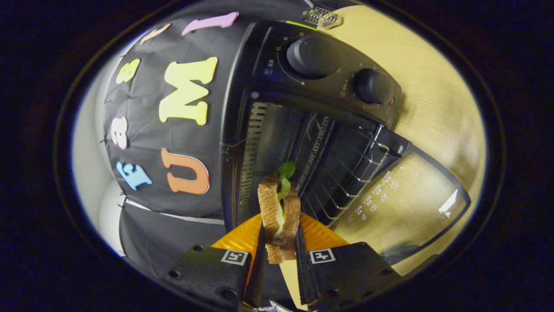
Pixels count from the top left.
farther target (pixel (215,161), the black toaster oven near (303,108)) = Pixel (215,161).
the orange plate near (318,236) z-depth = 8.5 centimeters.
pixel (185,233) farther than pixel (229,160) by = 50.6 centimeters.
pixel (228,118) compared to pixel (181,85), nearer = Pixel (228,118).
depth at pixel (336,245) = 6.8 centimeters.
